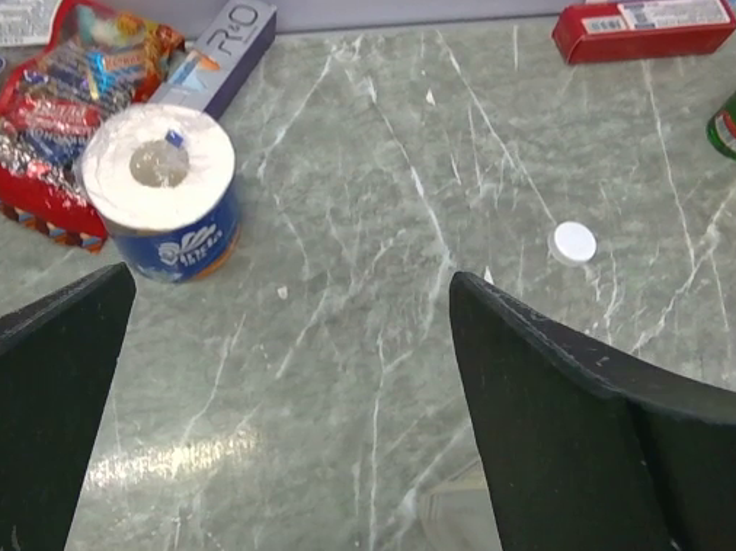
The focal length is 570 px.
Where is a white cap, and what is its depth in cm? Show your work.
Pixel: (572, 244)
Opposite edges: (549, 243), (595, 243)
Apparent size = 595 - 549 = 46 px
Physical size ≈ 4.2 cm
Distance from the camera = focal length × physical size / apparent size = 570 × 4.2 / 46 = 52.0 cm
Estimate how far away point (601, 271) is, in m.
0.503
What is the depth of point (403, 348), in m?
0.457
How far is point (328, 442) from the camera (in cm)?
42.0
